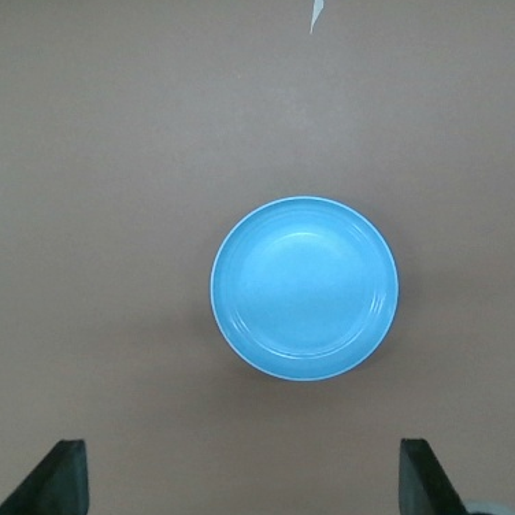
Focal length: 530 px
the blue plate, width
Around 196 mm

